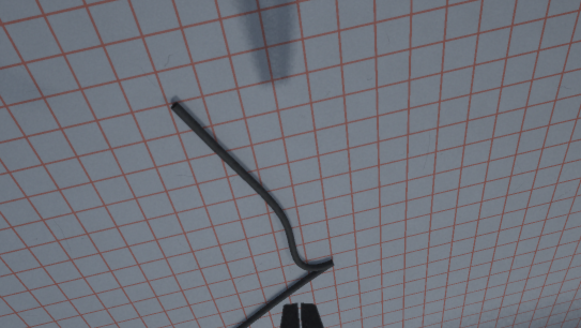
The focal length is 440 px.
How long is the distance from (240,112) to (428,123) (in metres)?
0.07

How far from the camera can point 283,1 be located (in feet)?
0.44

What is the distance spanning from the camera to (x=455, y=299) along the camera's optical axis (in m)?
0.26

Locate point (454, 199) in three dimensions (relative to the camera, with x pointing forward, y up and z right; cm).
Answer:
(20.4, -1.6, 7.5)

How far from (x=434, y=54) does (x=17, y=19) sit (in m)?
0.13

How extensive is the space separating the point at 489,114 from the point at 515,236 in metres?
0.09

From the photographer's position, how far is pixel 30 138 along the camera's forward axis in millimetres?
145

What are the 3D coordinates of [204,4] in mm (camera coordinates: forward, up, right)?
(130, 48, -26)

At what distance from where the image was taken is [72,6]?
12.3 cm

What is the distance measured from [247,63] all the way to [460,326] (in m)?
0.22

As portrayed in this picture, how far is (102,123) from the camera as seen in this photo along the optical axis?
0.15 meters

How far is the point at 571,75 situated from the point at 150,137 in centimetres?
16.2

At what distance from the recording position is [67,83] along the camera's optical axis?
0.447 ft

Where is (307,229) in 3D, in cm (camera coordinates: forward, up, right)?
(19.8, -3.0, 0.8)

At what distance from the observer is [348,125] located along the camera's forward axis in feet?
0.55

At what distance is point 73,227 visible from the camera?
172 mm

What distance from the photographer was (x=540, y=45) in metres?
0.16

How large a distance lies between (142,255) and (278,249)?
0.06m
